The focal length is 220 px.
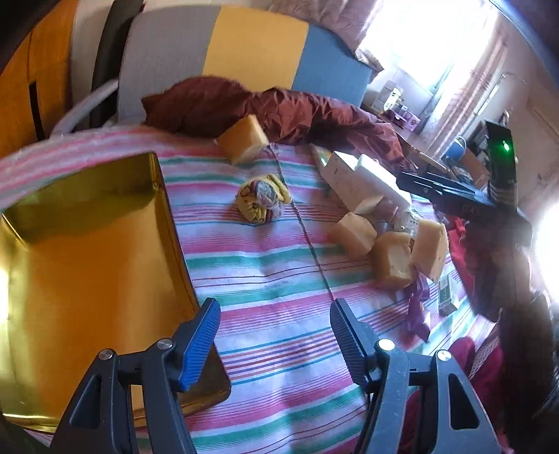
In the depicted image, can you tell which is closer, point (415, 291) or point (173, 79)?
point (415, 291)

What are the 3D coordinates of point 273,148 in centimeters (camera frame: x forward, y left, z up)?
(37.4, 0.2, 17.8)

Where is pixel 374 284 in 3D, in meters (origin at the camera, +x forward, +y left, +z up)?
(0.271, -0.138, -0.055)

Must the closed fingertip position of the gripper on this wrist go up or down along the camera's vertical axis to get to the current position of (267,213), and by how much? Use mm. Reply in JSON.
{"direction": "up", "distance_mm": 72}

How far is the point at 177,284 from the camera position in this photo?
194mm

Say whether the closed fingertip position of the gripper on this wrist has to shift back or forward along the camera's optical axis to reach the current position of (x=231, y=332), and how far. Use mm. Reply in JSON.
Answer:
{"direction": "forward", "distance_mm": 54}

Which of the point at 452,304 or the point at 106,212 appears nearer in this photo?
the point at 106,212

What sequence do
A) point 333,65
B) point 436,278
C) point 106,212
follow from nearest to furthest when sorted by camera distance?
point 106,212 → point 436,278 → point 333,65

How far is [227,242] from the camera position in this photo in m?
0.238

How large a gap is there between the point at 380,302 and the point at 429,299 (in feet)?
0.443

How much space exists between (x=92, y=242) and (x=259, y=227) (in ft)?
0.692

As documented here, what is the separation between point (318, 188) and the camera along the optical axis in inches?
13.88

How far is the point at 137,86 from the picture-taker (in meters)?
0.561

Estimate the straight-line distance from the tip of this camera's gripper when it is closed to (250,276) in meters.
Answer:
0.101

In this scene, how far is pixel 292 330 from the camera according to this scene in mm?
202

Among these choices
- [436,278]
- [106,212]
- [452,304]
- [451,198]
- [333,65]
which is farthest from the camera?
[333,65]

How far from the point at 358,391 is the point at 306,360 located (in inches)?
2.95

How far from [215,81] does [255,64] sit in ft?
1.689

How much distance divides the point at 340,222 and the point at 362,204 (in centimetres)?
6.0

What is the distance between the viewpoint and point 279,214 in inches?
10.49

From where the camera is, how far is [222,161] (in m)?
0.315

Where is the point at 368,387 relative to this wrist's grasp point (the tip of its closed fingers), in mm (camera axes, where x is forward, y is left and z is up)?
(-70, -35, -18)

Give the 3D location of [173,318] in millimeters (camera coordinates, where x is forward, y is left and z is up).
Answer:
(176, 93, -69)

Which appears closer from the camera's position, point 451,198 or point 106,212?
point 451,198

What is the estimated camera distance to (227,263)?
224mm

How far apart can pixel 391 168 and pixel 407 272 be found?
0.339m

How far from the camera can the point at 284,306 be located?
21.3 centimetres
